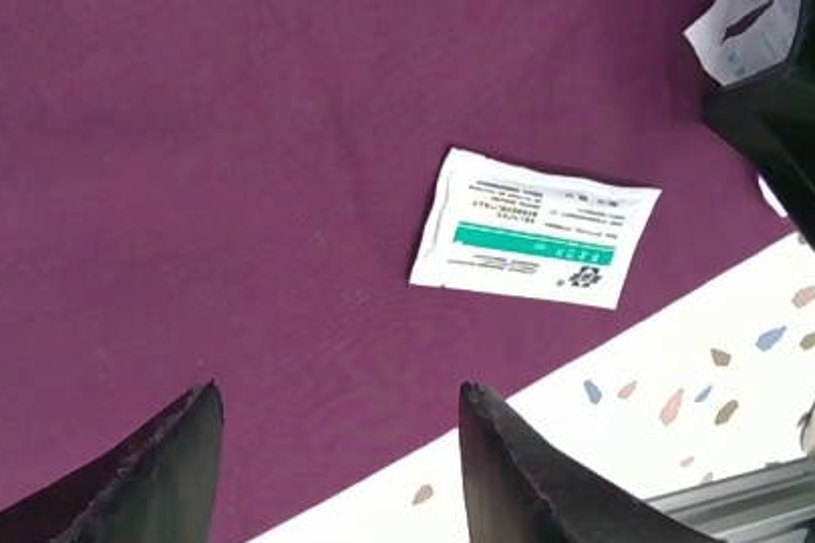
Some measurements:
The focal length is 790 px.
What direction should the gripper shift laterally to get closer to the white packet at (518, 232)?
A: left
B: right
B: right
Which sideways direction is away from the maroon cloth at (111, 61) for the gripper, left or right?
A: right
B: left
A: right
